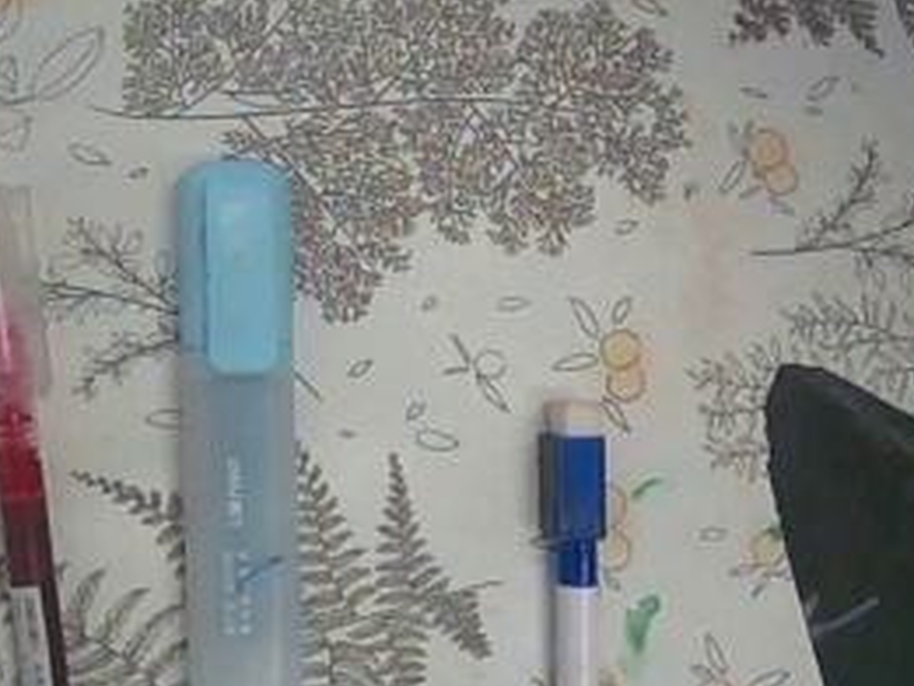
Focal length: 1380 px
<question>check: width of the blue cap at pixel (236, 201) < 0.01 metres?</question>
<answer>no</answer>
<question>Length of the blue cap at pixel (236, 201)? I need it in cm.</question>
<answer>4.4</answer>
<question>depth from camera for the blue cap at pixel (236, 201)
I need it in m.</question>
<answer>0.285</answer>
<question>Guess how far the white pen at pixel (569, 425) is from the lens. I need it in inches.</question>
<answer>12.1</answer>
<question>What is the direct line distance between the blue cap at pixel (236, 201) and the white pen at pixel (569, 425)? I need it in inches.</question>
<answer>3.6</answer>
